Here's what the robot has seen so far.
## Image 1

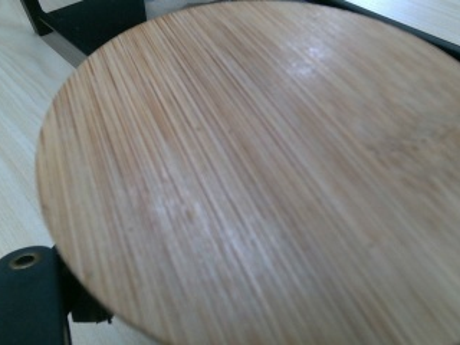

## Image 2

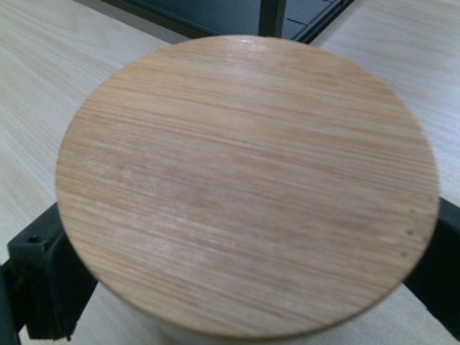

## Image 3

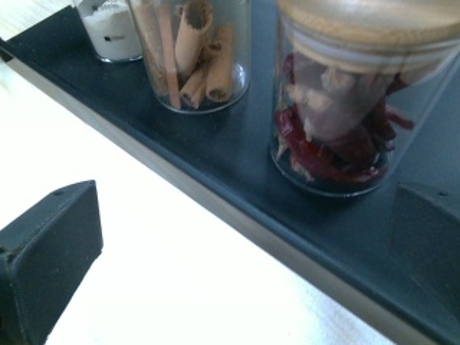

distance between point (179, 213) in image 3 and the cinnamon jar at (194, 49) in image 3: 0.087 meters
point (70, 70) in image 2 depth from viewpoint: 0.207 meters
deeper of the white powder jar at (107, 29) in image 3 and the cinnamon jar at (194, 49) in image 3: the white powder jar
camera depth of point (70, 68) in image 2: 0.209 meters
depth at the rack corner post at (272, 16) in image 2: 0.162 meters
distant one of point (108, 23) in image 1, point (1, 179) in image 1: point (108, 23) in image 1
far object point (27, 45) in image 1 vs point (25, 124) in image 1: point (27, 45) in image 1
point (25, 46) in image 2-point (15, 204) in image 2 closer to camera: point (15, 204) in image 2
